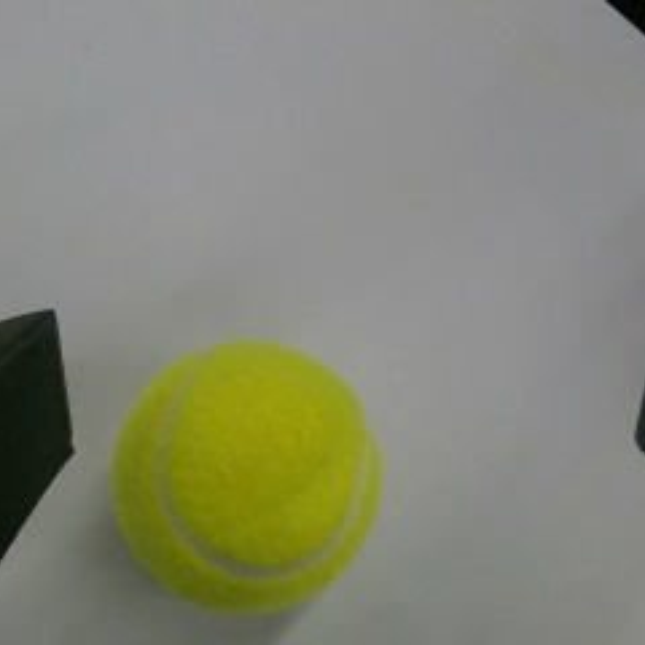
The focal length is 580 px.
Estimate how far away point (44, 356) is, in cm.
8.6
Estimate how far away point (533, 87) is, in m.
0.337
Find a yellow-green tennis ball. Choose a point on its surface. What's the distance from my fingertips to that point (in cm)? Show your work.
Where the fingertips would meet: at (343, 356), depth ≈ 11.2 cm
Yellow-green tennis ball: at (245, 463), depth ≈ 12.0 cm
Forward = object depth − fingertip depth = 12.0 − 11.2 = 0.8 cm
Right of the fingertips ≈ -1.9 cm
Down from the fingertips ≈ 2.3 cm
Straight-line distance = √(forward² + right² + down²) = √(0.8² + (-1.9)² + 2.3²) = 3.1 cm
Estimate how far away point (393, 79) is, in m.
0.299
